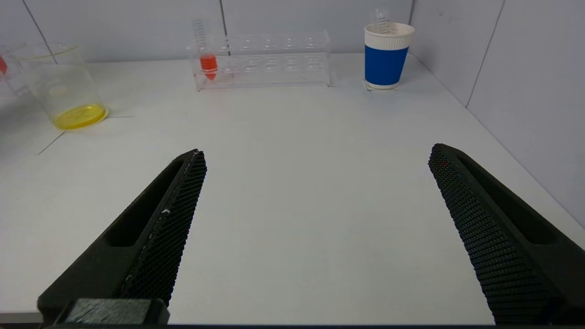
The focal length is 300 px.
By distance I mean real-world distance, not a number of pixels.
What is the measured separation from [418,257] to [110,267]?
235mm

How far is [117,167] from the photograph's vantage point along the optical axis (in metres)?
0.36

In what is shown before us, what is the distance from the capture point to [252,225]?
0.28 m

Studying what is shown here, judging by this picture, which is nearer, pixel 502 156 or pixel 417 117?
pixel 502 156

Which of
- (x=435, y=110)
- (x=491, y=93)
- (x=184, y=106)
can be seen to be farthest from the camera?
(x=184, y=106)

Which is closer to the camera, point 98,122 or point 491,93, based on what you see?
point 491,93

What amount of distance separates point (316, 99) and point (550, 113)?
0.29 metres

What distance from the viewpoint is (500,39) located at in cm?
36.7

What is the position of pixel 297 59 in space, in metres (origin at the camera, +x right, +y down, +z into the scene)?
(0.006, -0.206, 0.563)

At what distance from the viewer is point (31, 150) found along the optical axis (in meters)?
0.40

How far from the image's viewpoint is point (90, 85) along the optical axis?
1.422 feet

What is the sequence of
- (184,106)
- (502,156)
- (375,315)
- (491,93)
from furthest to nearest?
(184,106)
(491,93)
(502,156)
(375,315)

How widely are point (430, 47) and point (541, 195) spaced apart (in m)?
0.36

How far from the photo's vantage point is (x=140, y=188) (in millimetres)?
326

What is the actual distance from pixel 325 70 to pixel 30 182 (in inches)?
17.96

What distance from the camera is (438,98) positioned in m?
0.47

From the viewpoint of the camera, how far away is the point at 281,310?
216mm

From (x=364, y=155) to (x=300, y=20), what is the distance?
40.9 centimetres

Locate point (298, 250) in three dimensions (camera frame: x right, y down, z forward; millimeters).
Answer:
(3, 70, 257)

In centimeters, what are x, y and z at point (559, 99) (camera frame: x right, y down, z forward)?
(25.8, -6.7, 28.7)

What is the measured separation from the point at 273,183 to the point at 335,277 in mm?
126

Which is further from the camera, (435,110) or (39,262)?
(435,110)

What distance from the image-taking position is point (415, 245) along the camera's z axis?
25.7 cm
